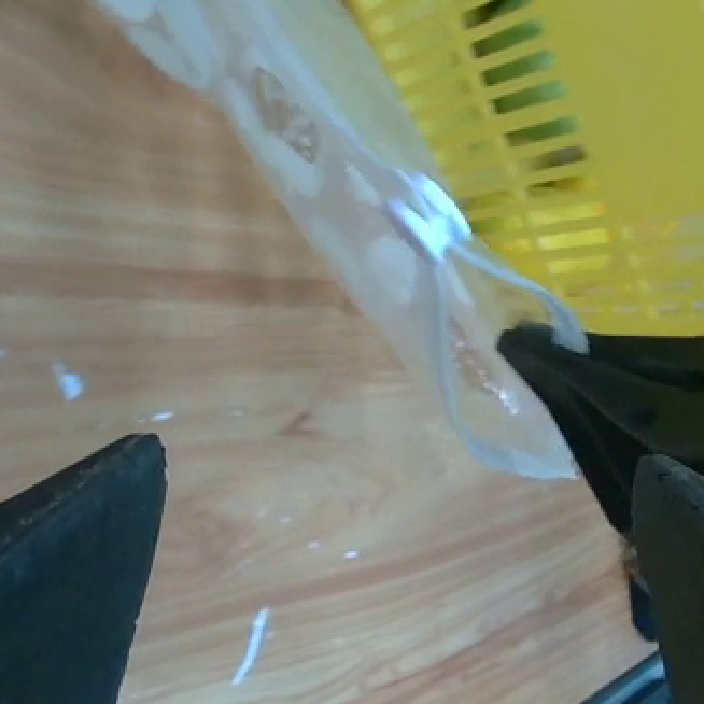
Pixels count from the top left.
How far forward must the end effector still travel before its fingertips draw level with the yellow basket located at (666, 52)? around 0.255 m
